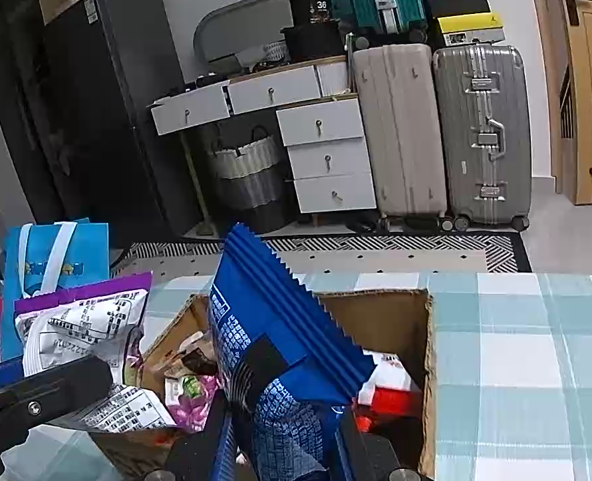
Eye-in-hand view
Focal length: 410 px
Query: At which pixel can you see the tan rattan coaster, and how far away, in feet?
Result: not in the image
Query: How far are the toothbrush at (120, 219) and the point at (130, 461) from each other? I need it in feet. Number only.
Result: not visible
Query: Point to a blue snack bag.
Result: (279, 368)
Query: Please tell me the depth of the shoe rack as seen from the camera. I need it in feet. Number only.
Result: not in the image
